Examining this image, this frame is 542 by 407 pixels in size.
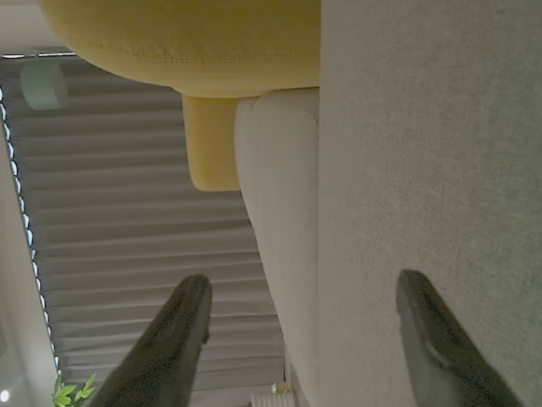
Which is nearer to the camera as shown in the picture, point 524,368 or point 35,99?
point 524,368

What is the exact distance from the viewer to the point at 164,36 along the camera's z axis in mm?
539

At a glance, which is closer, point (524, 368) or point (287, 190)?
point (524, 368)

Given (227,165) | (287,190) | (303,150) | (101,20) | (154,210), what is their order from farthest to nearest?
(154,210)
(227,165)
(287,190)
(303,150)
(101,20)

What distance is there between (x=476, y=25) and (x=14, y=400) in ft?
15.69

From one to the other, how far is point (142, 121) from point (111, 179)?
0.54m

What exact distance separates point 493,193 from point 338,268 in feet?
0.64

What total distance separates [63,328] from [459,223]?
4.53m

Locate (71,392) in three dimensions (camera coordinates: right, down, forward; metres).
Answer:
(-1.585, 1.500, 3.594)

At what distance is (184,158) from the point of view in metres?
3.90

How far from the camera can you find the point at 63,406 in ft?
11.43

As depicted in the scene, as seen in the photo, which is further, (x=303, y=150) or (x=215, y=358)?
(x=215, y=358)

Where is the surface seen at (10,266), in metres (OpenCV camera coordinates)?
(-2.185, 0.532, 3.937)

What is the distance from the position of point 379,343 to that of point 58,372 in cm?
466.2

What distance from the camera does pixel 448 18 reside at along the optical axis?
17.6 cm

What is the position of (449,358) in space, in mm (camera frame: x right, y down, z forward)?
(32, 28, 78)

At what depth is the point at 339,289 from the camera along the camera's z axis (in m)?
0.33

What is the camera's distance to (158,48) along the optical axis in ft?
1.79

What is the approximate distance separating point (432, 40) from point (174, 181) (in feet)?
12.62

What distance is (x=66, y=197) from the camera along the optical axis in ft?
12.73

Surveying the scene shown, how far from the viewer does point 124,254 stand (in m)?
4.03

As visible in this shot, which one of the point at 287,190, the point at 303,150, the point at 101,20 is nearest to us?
the point at 101,20

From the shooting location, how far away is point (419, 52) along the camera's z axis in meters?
0.20
